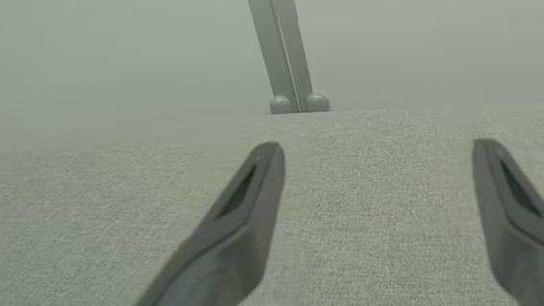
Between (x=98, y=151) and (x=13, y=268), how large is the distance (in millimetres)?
166

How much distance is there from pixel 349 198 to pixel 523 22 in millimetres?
515

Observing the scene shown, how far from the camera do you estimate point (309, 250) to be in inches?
11.90

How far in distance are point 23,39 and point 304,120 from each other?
68.6cm

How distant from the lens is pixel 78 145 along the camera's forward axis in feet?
1.762

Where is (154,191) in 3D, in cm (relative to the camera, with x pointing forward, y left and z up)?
(40.8, 9.3, -3.1)

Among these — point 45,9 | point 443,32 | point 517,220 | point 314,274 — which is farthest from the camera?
point 45,9

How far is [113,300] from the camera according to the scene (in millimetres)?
311

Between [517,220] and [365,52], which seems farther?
[365,52]

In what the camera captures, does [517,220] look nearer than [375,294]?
Yes

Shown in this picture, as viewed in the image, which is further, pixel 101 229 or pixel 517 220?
pixel 101 229

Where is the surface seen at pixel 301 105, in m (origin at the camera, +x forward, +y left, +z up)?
(0.859, -0.053, 0.086)

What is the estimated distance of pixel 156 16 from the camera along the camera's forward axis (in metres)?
0.836

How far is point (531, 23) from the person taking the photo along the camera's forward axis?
656 mm

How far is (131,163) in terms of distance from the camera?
466 mm

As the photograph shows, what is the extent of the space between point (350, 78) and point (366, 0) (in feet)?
0.465

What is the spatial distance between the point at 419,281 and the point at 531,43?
22.68 inches

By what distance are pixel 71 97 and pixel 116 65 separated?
132 millimetres

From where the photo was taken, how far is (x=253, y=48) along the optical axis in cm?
81.9

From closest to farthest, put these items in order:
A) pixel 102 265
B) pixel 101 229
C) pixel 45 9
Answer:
pixel 102 265 < pixel 101 229 < pixel 45 9

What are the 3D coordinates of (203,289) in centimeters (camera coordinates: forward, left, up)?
(7.7, 1.0, -2.1)

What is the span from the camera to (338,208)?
330mm

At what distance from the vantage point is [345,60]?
2.567ft
